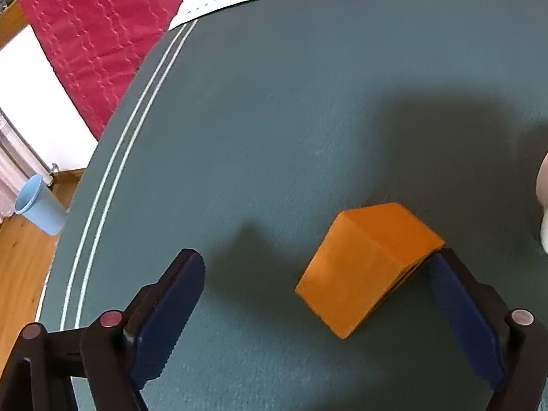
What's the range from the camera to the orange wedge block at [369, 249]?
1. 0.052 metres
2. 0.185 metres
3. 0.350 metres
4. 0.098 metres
4
